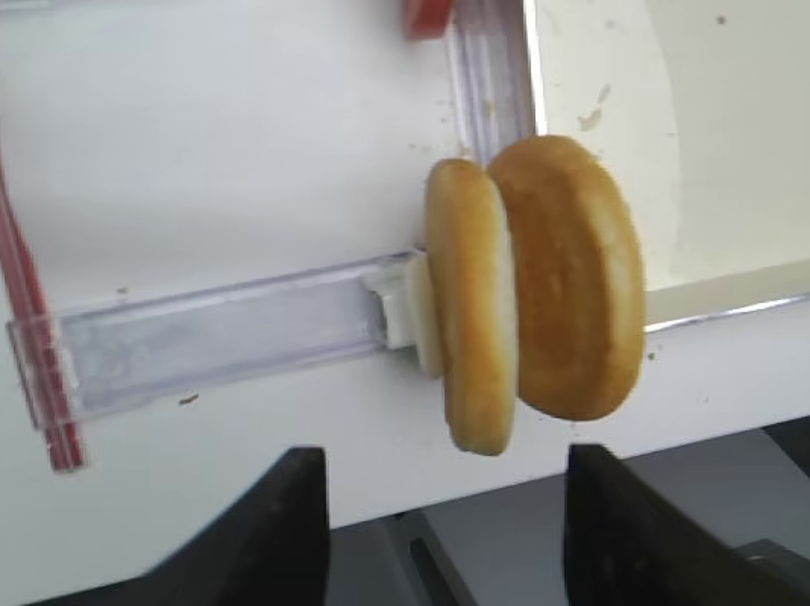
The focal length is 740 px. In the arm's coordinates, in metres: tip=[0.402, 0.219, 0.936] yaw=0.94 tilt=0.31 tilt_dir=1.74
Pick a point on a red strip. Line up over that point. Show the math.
Red strip: pixel (21, 281)
Spot straight below the gripper: (345, 335)
Gap right in the image ~ -0.110 m
Gap up in the image ~ 0.024 m
Image right, in the arm's axes = (cos(yaw), sin(yaw)) = (cos(0.94), sin(0.94)) = (0.590, 0.808)
Image up, in the arm's axes = (-sin(yaw), cos(yaw)) = (-0.808, 0.590)
Move = gap right * image right + gap up * image up = -0.110 * (0.590, 0.808) + 0.024 * (-0.808, 0.590) = (-0.084, -0.075) m
Goal = tip + move = (0.402, 0.219) + (-0.084, -0.075) = (0.318, 0.144) m
Length of the move = sqrt((-0.084)**2 + (-0.075)**2) = 0.113 m
Lined up before the move (within 0.02 m)? 0.113 >= 0.02, so no
